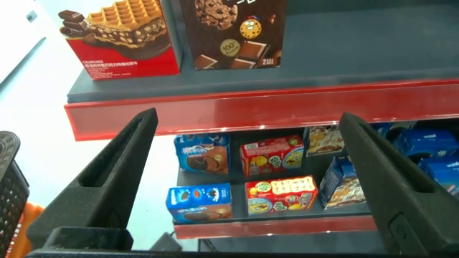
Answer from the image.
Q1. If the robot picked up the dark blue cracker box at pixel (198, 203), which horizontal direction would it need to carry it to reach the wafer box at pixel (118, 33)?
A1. left

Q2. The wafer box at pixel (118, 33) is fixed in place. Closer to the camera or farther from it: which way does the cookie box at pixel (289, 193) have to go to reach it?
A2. closer

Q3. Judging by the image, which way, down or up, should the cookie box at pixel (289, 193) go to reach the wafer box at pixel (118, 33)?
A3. up

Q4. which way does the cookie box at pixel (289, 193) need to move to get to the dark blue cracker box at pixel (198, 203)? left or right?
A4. left

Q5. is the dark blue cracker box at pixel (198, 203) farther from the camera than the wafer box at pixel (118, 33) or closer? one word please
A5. farther

